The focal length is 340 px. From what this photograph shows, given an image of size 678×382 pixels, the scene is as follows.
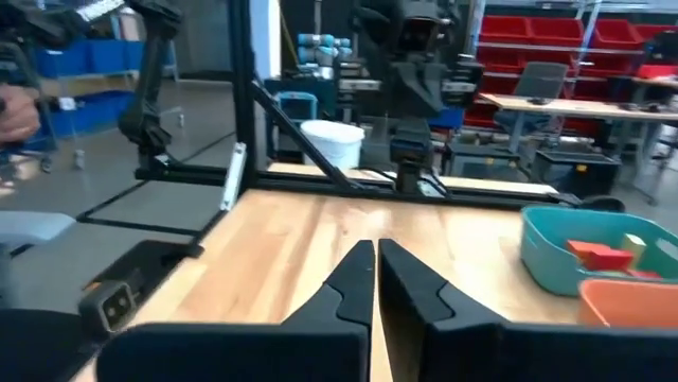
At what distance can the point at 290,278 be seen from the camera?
498 millimetres

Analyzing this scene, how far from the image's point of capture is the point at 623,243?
53.5 cm

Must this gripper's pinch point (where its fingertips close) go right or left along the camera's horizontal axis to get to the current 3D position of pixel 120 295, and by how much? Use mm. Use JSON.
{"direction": "left", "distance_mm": 265}

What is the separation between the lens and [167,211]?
2.52m

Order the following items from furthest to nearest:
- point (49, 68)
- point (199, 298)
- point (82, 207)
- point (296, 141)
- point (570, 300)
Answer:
1. point (49, 68)
2. point (82, 207)
3. point (296, 141)
4. point (570, 300)
5. point (199, 298)

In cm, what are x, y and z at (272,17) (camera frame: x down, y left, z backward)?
(-235.0, 91.5, -457.9)

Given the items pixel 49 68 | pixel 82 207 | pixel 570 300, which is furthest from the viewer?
pixel 49 68

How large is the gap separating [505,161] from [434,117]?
2369mm

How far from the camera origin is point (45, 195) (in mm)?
2670

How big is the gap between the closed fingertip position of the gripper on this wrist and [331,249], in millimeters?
468

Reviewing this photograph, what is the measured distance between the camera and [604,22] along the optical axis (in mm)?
3928

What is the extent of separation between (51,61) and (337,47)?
107.22 inches

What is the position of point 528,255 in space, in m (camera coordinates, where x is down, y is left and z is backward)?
(0.096, -0.289, -0.527)

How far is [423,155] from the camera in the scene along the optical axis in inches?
28.00

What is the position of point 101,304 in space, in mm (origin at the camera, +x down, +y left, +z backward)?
(119, 259, -367)

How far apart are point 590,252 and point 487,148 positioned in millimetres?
2171

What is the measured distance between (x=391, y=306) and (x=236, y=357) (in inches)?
1.98

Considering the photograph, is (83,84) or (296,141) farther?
(83,84)

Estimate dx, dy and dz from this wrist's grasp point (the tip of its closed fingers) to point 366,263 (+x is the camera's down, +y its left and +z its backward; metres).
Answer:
(-0.001, 0.004, 0.024)

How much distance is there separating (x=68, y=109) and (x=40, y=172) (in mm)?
718

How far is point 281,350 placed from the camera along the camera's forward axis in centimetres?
3.6

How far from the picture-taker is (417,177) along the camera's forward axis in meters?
0.75

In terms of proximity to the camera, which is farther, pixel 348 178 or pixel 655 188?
pixel 655 188

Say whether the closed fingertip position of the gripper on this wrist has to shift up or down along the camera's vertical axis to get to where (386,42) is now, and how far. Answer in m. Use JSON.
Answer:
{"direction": "up", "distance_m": 0.198}

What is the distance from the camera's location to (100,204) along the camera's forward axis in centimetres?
249.8

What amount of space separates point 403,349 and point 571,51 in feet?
16.04

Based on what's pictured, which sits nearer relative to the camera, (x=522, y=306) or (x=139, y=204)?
(x=522, y=306)
